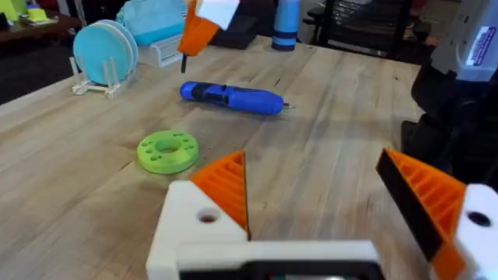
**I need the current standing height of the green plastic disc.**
2.2cm

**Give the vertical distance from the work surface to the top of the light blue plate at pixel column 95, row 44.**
11.1cm

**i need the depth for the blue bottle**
82.3cm

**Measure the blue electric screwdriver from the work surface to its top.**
4.3cm

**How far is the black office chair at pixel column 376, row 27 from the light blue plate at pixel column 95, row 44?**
159.8cm

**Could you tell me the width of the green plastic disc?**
8.7cm

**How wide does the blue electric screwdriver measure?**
4.2cm

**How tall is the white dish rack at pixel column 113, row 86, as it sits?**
5.6cm

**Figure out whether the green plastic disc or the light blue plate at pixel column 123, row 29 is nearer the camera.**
The green plastic disc

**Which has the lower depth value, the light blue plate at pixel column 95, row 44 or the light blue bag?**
The light blue plate

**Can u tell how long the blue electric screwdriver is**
22.4cm

